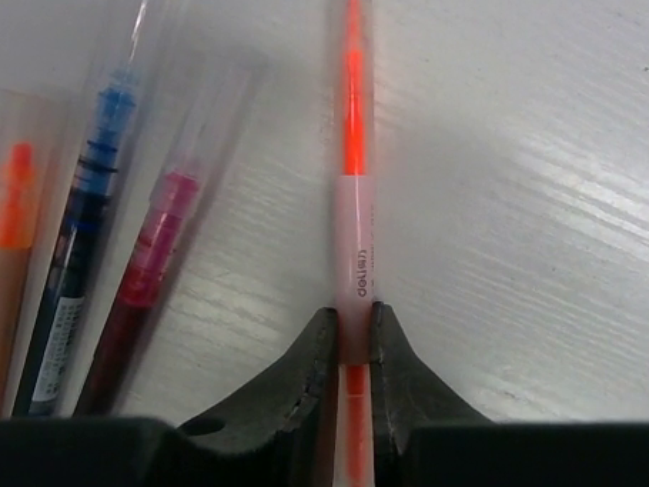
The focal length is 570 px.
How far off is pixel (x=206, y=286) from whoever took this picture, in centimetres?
15.2 centimetres

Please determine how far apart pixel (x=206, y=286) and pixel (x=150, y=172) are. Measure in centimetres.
3.3 centimetres

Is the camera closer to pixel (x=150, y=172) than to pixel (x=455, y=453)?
No

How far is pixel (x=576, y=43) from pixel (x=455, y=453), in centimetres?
13.3 centimetres

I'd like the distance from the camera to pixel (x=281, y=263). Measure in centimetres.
14.9 centimetres

